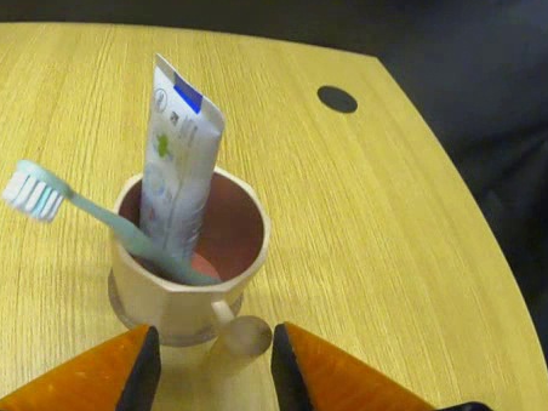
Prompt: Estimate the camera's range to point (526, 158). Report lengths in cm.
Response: 55.4

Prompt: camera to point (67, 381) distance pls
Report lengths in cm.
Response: 9.5

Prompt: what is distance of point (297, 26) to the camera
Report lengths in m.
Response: 0.440

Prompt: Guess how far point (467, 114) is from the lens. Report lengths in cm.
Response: 51.1

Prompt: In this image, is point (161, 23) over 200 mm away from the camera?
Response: Yep

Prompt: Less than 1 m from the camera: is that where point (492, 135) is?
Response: Yep

